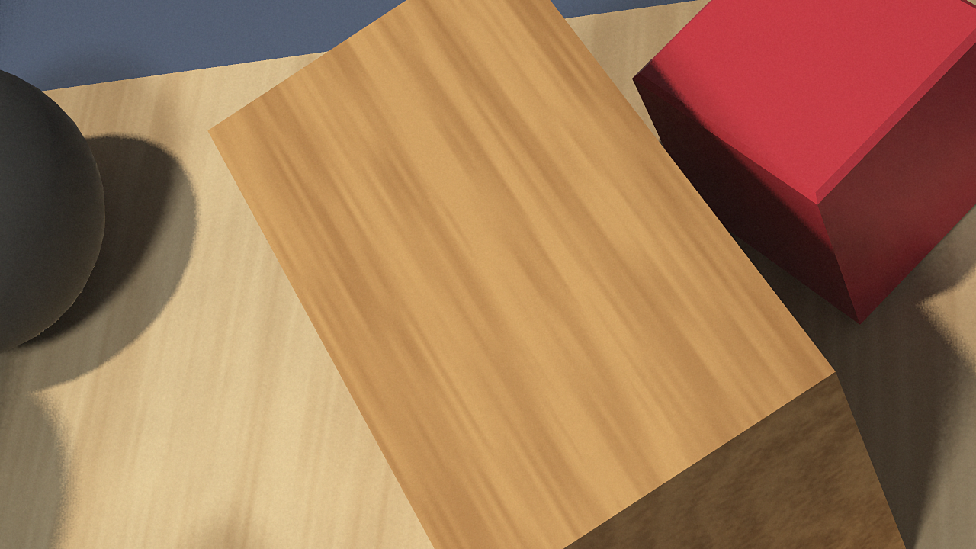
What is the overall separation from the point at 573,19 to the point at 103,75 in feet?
0.384

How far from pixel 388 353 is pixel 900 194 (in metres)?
0.097

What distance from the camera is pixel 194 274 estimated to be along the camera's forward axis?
38.9 cm

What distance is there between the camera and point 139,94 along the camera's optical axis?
16.58 inches

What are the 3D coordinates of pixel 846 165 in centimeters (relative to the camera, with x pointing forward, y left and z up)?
(29.5, -5.8, 1.8)

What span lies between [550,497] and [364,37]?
94mm

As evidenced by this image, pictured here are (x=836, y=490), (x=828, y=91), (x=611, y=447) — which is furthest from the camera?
(x=828, y=91)

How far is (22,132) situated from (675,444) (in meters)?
0.169

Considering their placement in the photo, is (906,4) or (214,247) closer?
(906,4)

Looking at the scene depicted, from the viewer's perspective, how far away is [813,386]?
24.7 centimetres

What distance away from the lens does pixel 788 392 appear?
247 mm

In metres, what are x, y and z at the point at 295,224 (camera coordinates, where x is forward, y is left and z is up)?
(0.291, 0.031, 0.008)

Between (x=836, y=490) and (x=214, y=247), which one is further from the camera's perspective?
(x=214, y=247)

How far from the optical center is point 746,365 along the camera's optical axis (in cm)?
25.2

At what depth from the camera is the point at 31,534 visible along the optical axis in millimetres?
369

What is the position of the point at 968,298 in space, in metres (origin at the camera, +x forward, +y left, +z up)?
(0.325, -0.086, -0.004)

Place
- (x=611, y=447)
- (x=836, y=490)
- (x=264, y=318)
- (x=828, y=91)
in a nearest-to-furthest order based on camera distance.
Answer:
(x=611, y=447), (x=836, y=490), (x=828, y=91), (x=264, y=318)

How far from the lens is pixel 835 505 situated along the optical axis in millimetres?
276

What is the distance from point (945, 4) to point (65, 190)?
0.572 ft

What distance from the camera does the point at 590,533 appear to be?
248 mm

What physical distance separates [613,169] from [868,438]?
7.8 cm

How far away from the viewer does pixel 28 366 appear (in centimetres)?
39.2
